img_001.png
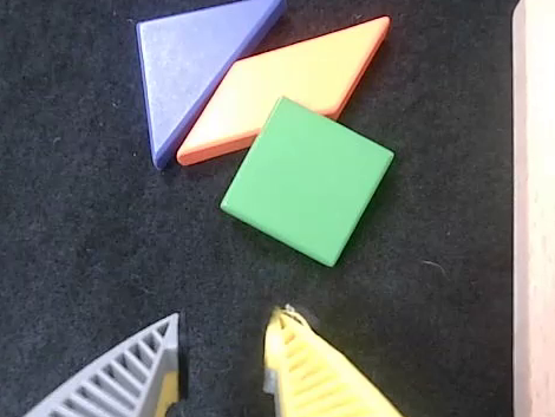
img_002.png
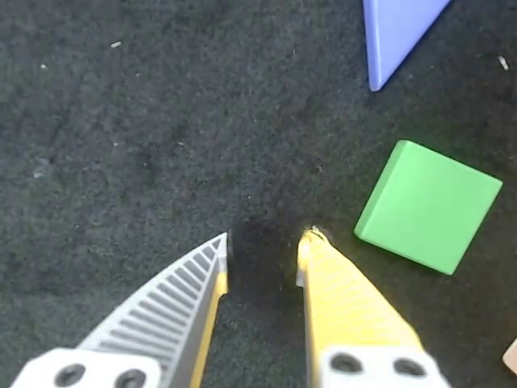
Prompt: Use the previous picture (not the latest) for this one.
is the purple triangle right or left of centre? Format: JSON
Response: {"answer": "left"}

